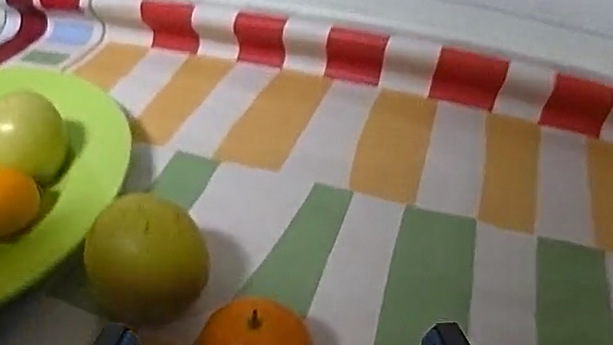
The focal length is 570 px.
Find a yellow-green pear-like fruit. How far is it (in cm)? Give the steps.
Pixel: (146, 258)
Endpoints: (98, 216), (189, 307)
Apparent span = √((189 - 98)² + (307 - 216)²) = 129 px
Real span ≈ 4.8 cm
Distance from the camera = focal length × real span / apparent span = 570 × 4.8 / 129 = 21.2 cm
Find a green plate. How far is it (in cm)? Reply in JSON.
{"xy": [95, 134], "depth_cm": 29.7}
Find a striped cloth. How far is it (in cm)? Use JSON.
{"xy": [550, 283], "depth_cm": 24.1}
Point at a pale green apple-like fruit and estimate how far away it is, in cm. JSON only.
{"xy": [22, 134], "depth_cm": 25.9}
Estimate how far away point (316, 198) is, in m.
0.28
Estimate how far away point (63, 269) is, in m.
0.24
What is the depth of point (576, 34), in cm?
32.5
